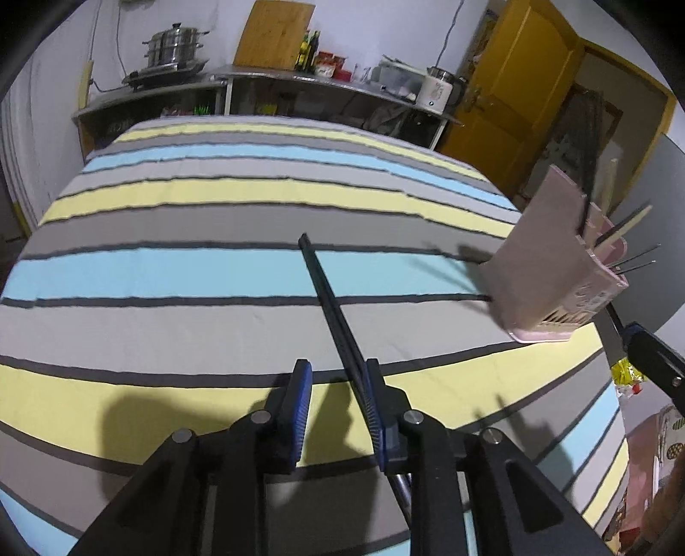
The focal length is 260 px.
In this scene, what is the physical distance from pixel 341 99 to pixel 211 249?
4.697ft

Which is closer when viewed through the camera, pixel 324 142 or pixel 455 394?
pixel 455 394

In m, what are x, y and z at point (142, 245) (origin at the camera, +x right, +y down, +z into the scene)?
(-0.153, -0.041, 0.159)

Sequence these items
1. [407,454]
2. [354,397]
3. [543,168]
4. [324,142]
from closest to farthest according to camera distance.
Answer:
[407,454], [354,397], [324,142], [543,168]

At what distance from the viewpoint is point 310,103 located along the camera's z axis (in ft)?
3.67

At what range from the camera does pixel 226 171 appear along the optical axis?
24.1 centimetres

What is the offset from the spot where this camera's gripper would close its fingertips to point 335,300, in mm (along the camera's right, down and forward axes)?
(-2, -33, 46)

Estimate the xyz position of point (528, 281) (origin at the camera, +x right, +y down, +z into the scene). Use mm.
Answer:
(169, -16, 189)

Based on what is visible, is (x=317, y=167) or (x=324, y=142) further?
(x=324, y=142)

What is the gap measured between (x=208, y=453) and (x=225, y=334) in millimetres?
90

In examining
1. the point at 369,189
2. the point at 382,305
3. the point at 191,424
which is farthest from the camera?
the point at 369,189

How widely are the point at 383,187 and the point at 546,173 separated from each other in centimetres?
387.4

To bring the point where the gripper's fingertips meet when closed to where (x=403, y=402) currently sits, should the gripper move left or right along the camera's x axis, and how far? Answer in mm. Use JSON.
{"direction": "right", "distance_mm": 24}

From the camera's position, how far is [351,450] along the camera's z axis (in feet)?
0.40

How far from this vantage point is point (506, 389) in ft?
0.55

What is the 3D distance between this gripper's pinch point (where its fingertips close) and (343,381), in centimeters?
2.0

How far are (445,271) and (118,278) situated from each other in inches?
10.68

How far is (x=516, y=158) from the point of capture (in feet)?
4.46

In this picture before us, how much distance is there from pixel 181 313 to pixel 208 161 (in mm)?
206

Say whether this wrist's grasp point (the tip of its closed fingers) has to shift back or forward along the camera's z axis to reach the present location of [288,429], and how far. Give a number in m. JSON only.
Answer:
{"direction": "back", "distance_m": 0.057}

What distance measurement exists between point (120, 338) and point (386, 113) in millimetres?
1577

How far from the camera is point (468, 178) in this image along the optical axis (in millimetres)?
448

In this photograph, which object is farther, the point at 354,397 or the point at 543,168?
the point at 543,168

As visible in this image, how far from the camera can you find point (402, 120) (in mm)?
1321

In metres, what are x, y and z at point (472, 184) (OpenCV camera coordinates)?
(0.261, -0.222, 0.430)

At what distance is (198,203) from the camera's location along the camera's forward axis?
0.20 metres

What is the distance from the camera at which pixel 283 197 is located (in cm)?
23.3
